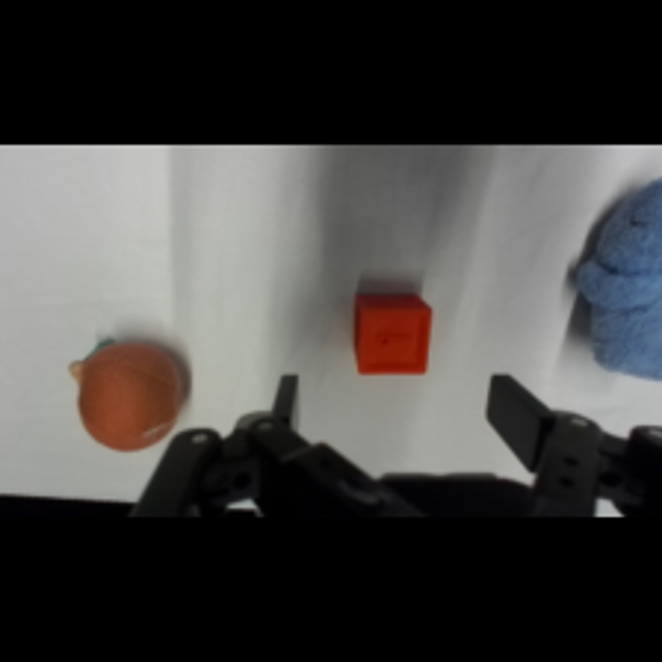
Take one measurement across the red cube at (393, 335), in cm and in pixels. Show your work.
True span ≈ 5.9 cm
Opposite edges: (356, 335), (430, 335)
Span in the image = 430 - 356 = 74 px
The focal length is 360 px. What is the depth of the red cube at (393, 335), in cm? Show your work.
Depth = focal length * true span / span in the image = 360 * 5.9 / 74 = 28.7 cm
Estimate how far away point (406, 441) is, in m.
0.38
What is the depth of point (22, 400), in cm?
36.5
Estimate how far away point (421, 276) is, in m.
0.32
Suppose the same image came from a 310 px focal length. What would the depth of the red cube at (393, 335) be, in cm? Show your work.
Depth = focal length * true span / span in the image = 310 * 5.9 / 74 = 24.7 cm
